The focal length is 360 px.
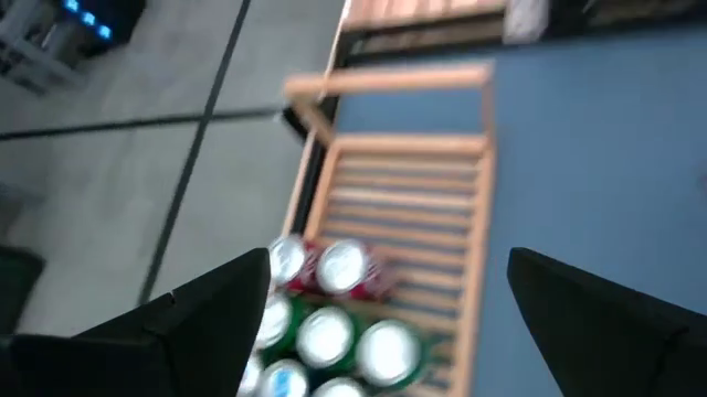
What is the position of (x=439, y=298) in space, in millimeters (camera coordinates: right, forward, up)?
(103, 446, -120)

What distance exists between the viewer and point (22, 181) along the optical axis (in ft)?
8.316

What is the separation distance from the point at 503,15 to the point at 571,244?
394 millimetres

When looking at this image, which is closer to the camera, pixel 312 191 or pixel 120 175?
pixel 312 191

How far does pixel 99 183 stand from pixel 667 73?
104.83 inches

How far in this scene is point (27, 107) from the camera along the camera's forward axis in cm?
300.6

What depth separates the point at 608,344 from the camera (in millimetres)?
70

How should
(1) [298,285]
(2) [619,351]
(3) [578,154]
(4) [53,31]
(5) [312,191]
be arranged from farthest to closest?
(4) [53,31], (5) [312,191], (3) [578,154], (1) [298,285], (2) [619,351]

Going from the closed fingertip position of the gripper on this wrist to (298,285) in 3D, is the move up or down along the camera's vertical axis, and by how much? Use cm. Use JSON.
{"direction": "down", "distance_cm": 7.5}

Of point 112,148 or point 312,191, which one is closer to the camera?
point 312,191

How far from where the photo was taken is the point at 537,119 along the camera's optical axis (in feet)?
1.633

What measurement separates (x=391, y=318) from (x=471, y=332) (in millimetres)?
99

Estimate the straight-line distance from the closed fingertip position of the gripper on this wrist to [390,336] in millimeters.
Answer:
246

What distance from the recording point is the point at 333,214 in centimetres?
55.0

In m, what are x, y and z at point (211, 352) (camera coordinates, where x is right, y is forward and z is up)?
(-0.030, 0.073, -0.031)

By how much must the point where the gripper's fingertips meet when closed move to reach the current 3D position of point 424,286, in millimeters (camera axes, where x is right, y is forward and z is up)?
(77, 349, -89)

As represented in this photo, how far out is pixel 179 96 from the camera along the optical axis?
2281 millimetres

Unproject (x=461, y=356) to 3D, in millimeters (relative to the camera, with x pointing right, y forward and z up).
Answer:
(118, 403, -175)

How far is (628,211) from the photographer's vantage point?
413mm

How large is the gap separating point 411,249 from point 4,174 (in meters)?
3.460

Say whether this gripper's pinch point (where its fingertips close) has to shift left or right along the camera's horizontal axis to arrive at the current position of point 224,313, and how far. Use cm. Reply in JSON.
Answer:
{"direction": "left", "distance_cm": 3.9}

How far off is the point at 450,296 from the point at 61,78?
384.8cm

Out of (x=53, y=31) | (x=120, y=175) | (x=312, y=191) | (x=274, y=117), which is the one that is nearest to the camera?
(x=312, y=191)

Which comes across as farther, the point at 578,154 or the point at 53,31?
the point at 53,31

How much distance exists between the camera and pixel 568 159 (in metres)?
0.461

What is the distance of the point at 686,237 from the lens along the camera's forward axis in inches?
15.07

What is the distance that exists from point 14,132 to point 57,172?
954 millimetres
